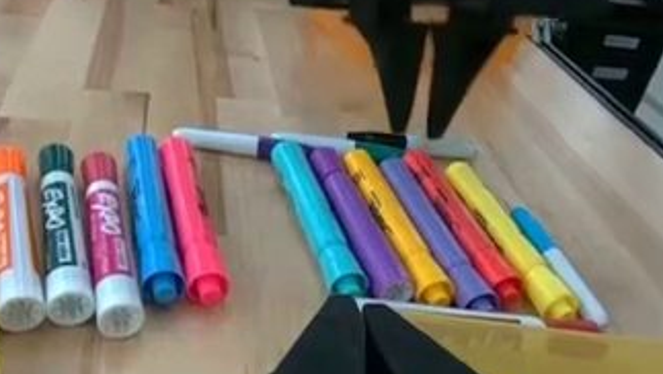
<question>How far off is the point at <52, 282> from whoever took this picture (cm)? Just the number.</question>
<answer>26.3</answer>
<question>What's the distance to the point at <130, 225> from the camera position (cm)? Just the number.</question>
<answer>32.6</answer>
<question>the point at <3, 138> further from lens than the point at <347, 311></question>
<answer>Yep</answer>
<question>Determine whether the point at <456, 31> is located at a distance greater than 60 cm from the camera.</question>
<answer>Nope</answer>
<question>the depth at the point at <140, 179> (cm)? Just the number.</question>
<answer>33.1</answer>
